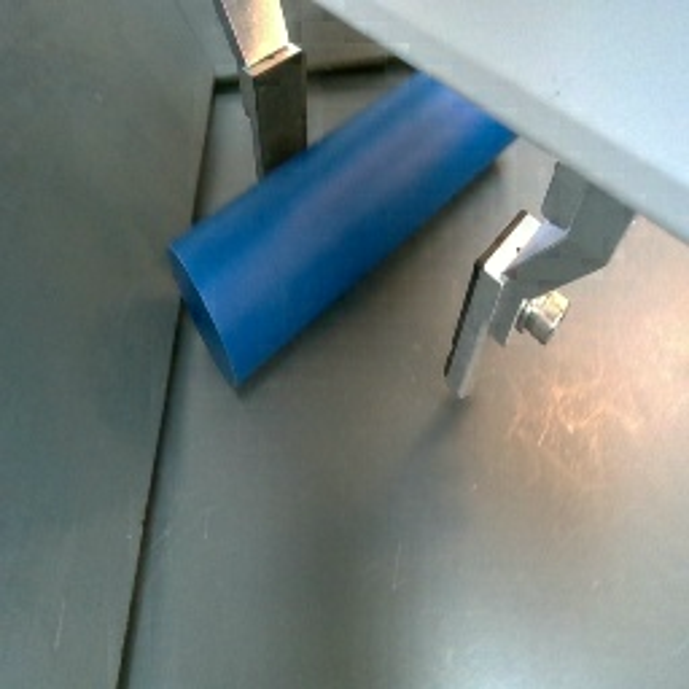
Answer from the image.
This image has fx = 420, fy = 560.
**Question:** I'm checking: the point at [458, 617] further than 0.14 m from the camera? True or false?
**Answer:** false

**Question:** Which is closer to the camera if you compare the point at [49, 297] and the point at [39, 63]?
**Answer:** point at [49, 297]

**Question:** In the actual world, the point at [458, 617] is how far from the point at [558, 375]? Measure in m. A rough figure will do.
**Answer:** 0.07

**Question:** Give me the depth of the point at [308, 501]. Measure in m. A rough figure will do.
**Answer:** 0.13

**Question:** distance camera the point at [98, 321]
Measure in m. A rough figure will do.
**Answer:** 0.13

